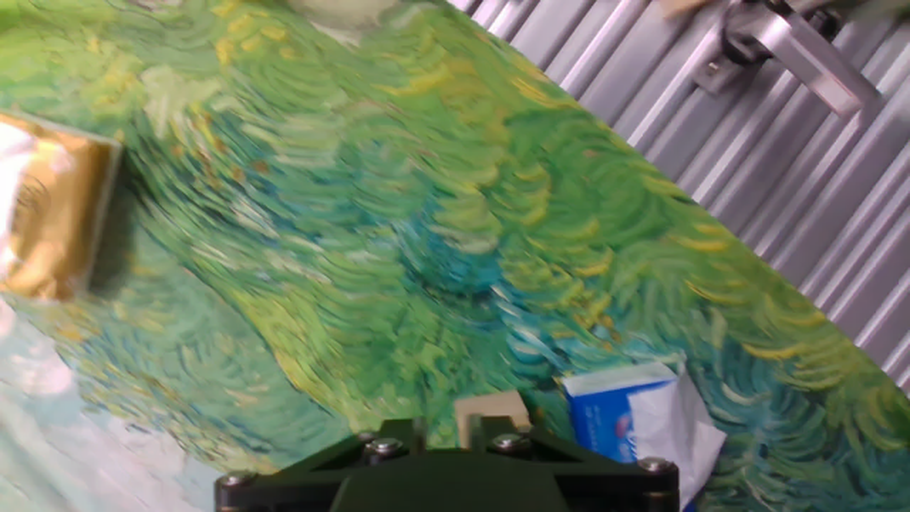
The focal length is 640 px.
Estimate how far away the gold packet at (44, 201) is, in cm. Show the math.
Actual span ≈ 13.4 cm
Edges: (22, 294), (62, 127)
Apparent span = √((62 − 22)² + (294 − 127)²) = 172 px
Distance = focal length × actual span ÷ apparent span = 640 × 13.4 ÷ 172 = 49.9 cm
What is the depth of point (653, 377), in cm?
57.0
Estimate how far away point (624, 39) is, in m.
0.572
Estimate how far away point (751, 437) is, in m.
0.626
